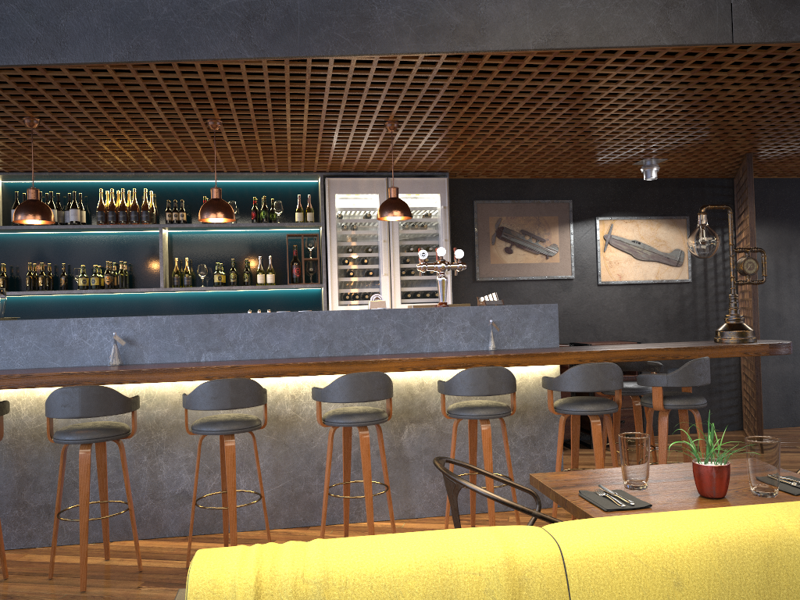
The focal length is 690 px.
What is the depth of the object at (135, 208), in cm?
629.2
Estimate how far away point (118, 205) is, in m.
6.32
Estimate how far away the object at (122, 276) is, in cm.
626.5
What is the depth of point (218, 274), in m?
6.34
